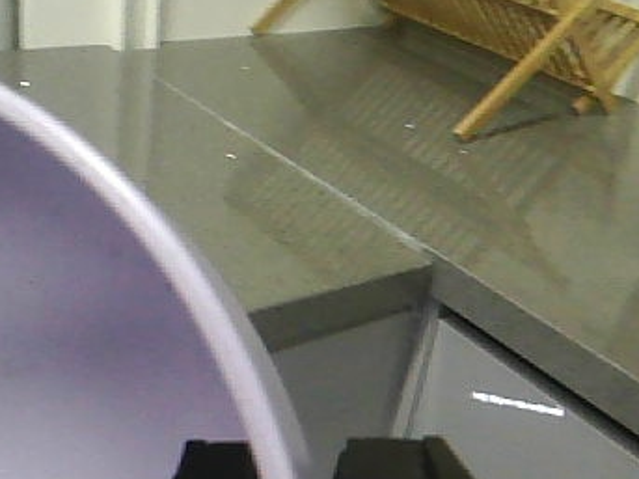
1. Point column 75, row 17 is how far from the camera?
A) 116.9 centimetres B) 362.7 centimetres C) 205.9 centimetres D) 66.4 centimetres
A) 116.9 centimetres
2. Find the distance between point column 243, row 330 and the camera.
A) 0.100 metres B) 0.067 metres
A) 0.100 metres
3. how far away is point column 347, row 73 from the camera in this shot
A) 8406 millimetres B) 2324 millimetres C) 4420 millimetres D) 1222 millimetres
D) 1222 millimetres
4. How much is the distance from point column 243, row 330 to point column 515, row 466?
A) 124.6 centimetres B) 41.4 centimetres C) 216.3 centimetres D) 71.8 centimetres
D) 71.8 centimetres
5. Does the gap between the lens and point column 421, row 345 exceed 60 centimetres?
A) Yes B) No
A) Yes
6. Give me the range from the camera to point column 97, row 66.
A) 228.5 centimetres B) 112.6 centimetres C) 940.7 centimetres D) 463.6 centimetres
B) 112.6 centimetres
